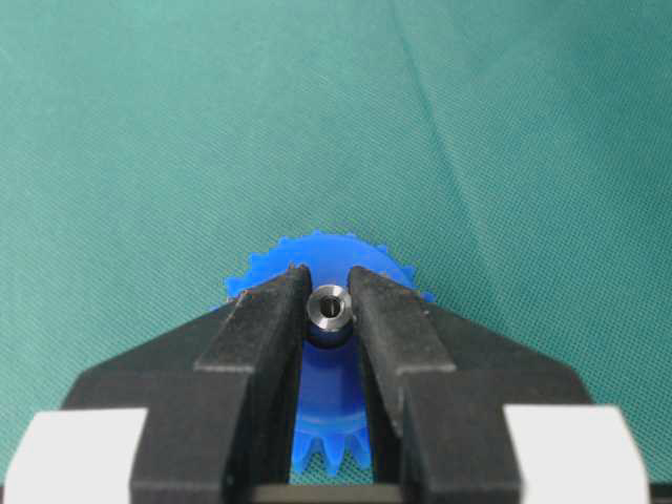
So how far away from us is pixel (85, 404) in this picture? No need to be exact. That's 8 cm.
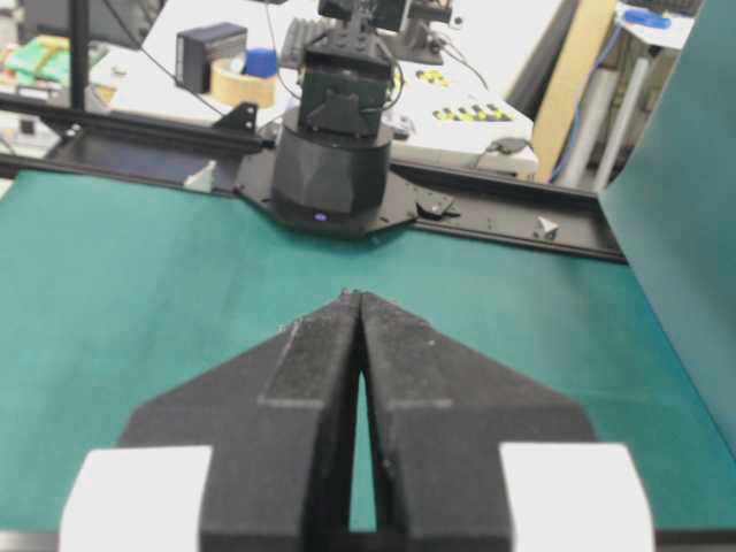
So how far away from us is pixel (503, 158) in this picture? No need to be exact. That's 108 cm.
